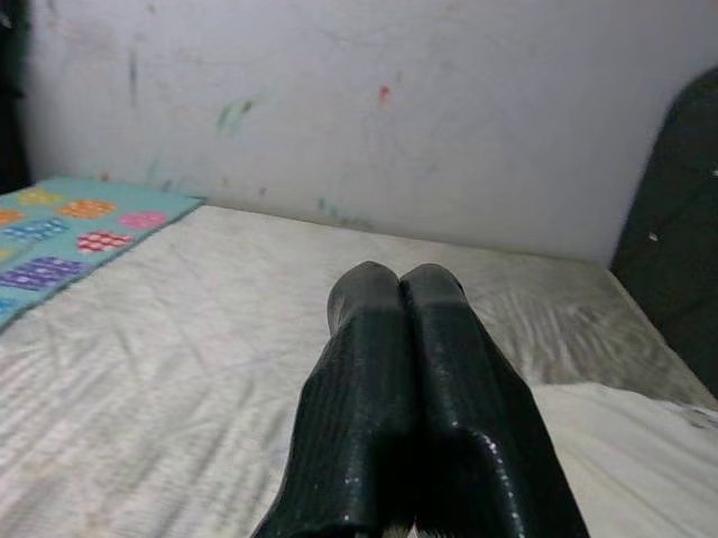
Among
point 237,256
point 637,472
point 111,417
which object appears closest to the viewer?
point 637,472

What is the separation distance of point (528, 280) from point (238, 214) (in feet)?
2.74

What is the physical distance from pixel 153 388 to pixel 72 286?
388 millimetres

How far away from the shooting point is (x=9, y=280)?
0.91 metres

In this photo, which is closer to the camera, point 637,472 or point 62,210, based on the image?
point 637,472

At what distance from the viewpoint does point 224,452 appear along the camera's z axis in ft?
1.95

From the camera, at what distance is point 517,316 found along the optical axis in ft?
3.25

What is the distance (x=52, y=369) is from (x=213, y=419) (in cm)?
28.1

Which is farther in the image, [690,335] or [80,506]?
[690,335]

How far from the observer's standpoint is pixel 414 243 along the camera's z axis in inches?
50.98

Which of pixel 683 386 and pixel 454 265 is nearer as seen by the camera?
pixel 683 386

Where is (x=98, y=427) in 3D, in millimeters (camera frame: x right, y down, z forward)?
(-352, 217, 608)

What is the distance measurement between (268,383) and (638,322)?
82.4 centimetres

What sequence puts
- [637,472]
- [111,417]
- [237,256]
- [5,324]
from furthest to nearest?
[237,256], [5,324], [111,417], [637,472]

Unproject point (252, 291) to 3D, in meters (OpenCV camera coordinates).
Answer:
(-0.229, 0.056, 0.964)

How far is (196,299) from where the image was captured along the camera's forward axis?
916 mm

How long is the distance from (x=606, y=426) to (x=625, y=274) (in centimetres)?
74.3

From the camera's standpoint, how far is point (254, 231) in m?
1.25

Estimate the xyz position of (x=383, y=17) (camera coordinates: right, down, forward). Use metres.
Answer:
(0.056, -0.630, 1.148)

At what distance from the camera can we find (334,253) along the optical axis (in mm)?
1181

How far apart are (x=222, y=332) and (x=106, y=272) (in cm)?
34.9

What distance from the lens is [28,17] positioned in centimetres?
130.0

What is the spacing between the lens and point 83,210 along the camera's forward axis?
124.6 centimetres
